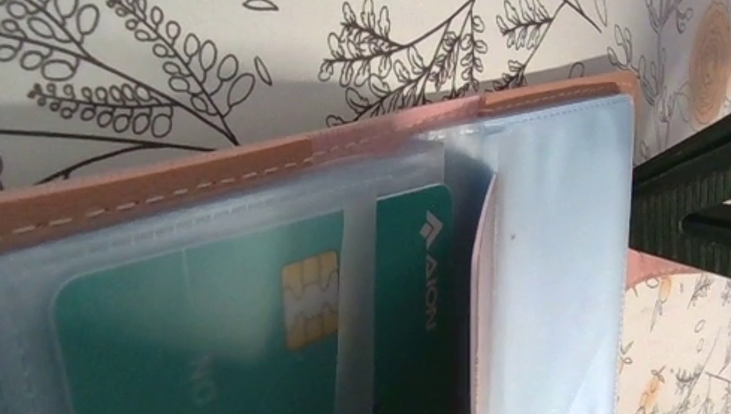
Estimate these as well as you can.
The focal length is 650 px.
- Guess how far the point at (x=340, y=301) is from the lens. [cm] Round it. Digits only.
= 9
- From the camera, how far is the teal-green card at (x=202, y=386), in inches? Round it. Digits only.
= 3
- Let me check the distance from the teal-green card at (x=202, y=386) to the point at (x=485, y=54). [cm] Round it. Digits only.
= 8
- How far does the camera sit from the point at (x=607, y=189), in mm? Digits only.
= 143
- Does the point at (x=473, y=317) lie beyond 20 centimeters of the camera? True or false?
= false
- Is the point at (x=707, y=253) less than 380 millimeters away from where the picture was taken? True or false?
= true
